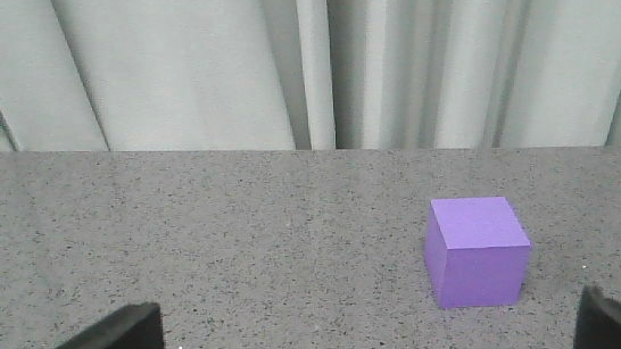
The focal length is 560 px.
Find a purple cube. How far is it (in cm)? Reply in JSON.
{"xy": [475, 243], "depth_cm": 39.1}
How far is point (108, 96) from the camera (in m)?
0.57
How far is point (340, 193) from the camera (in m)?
0.54
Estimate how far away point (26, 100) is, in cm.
55.2
